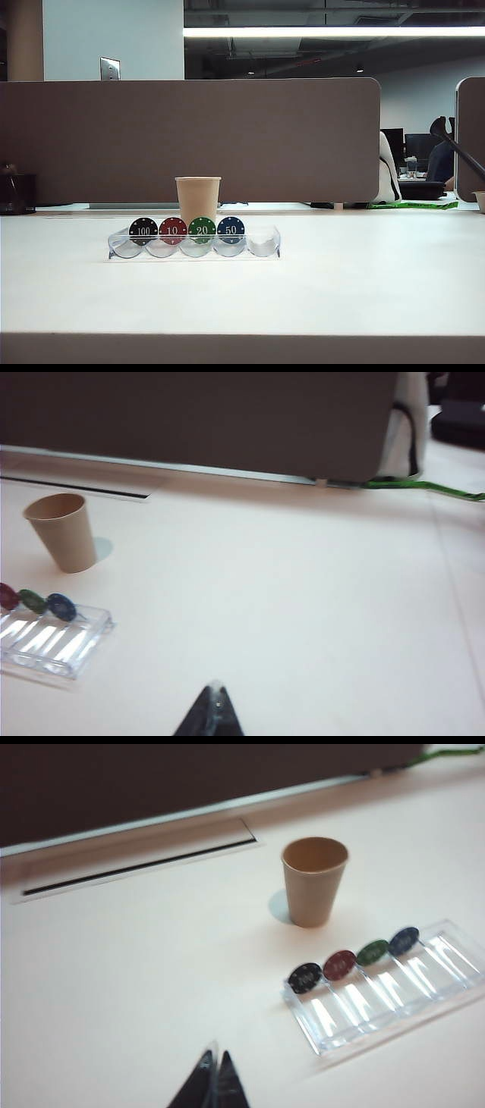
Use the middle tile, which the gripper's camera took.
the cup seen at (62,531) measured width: 6.8cm
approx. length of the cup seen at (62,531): 11.1cm
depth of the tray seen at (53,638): 39.4cm
